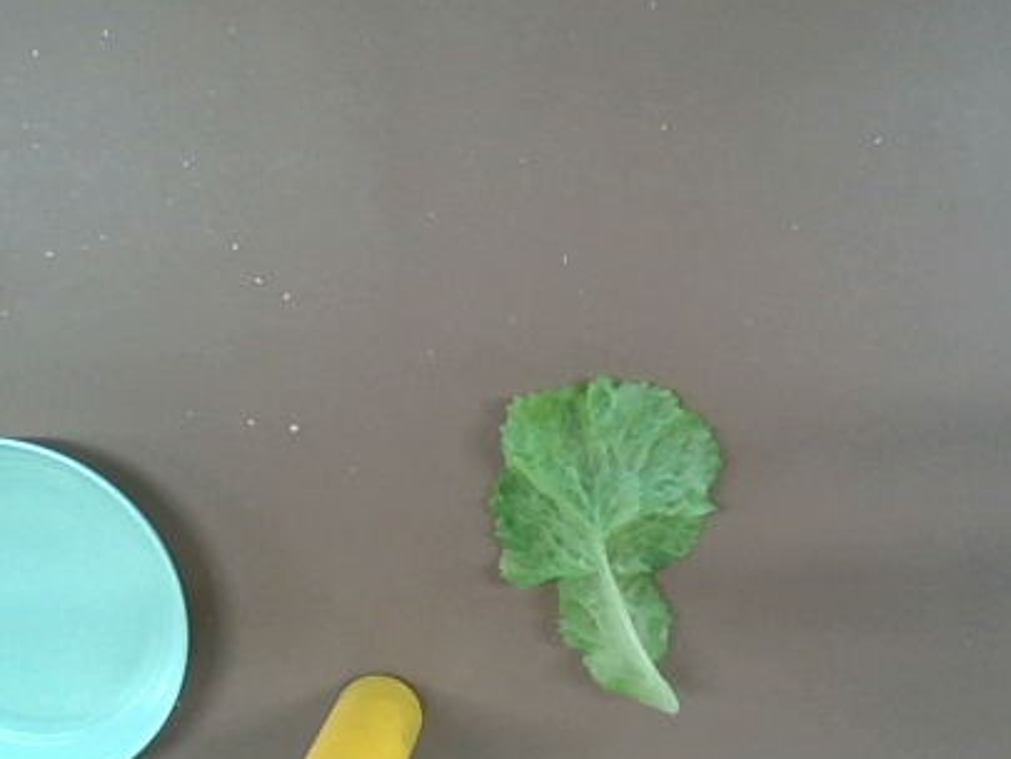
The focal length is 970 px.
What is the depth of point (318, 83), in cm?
46.5
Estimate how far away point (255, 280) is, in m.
0.486
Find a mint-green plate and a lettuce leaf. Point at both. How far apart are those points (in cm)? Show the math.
Mint-green plate: at (1, 597), depth ≈ 52.5 cm
Lettuce leaf: at (610, 468), depth ≈ 48.1 cm
Gap in the image plane ≈ 33.6 cm
Depth gap = 52.5 - 48.1 = 4.4 cm
Total distance = √(gap in the image plane² + depth gap²) = √(33.6² + 4.4²) = 33.9 cm
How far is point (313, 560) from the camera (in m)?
0.515
